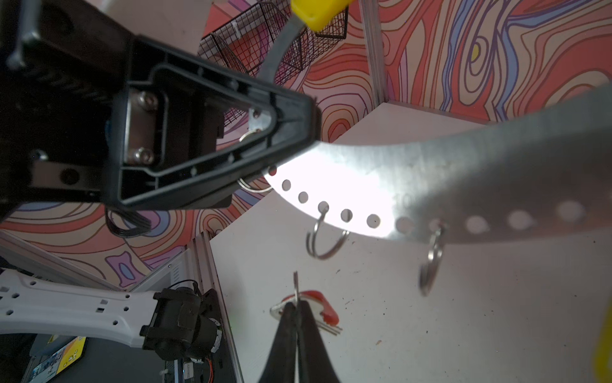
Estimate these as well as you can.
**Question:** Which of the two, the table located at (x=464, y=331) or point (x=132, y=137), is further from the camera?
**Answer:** The table located at (x=464, y=331) is the farther one.

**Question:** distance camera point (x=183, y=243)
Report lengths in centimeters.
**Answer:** Point (x=183, y=243) sits about 65 cm away.

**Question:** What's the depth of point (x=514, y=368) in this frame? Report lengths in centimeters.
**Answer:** It's about 25 cm away.

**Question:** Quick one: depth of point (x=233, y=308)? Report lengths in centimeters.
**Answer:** The camera is 45 cm from point (x=233, y=308).

